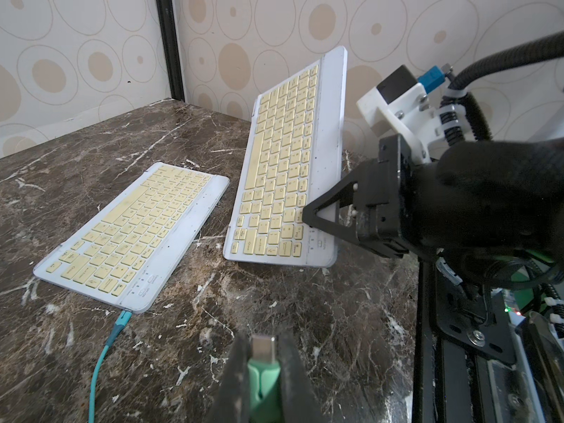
For the log: distance between the spot at pixel (213, 180) and the spot at pixel (468, 385)? Answer in inches.

15.4 inches

Depth of the spot at pixel (213, 180) from the viewer? Answer in inches.

15.9 inches

The spot at pixel (213, 309) to the spot at pixel (69, 86), how far? Answer in inches.

23.3 inches

please estimate depth for the spot at pixel (213, 309)
Answer in inches.

9.8 inches

Seen from the camera, which is farther off, the spot at pixel (468, 385) or the spot at pixel (55, 49)?

the spot at pixel (55, 49)

Using depth, how far is the spot at pixel (55, 49) from the spot at pixel (393, 338)? Answer in inches.

29.7 inches

How far off is the spot at pixel (393, 338) from whoever took this picture? Answer in inches.

10.1 inches

Quick one: depth of the spot at pixel (69, 86)? Answer in inches.

19.2 inches

